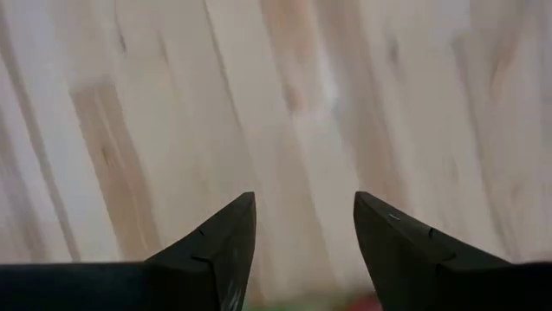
the spot at pixel [8, 262] depth estimate = 24.5 centimeters.
measured depth of the spot at pixel [345, 145] = 24.5 centimeters.
the spot at pixel [364, 48] observed depth = 24.2 centimeters.
the spot at pixel [122, 123] z-depth = 24.2 centimeters.
the spot at pixel [189, 61] depth (from camera) = 24.0 centimeters.
